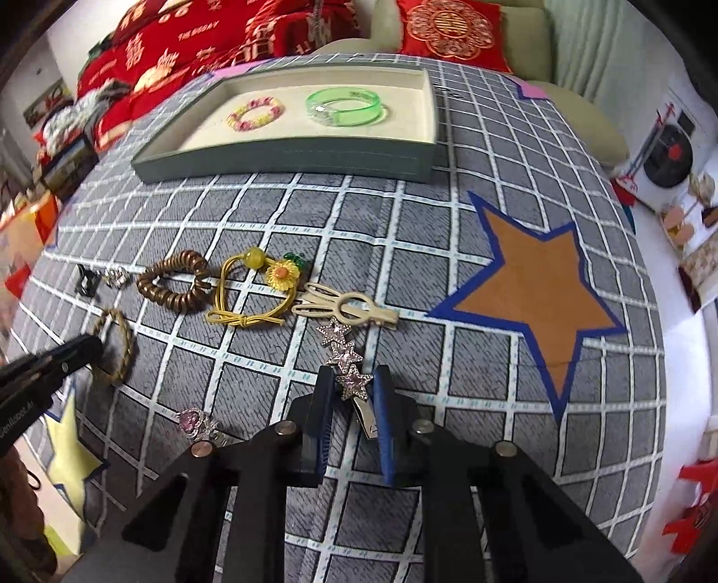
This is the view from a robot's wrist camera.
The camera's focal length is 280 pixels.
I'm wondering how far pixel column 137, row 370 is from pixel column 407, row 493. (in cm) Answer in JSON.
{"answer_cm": 17.3}
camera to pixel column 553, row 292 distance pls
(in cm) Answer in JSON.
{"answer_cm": 14.3}
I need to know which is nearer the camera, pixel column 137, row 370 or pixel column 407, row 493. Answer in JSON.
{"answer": "pixel column 407, row 493"}
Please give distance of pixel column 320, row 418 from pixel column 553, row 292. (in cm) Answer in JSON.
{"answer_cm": 15.9}
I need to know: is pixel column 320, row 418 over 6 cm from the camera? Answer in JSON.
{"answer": true}
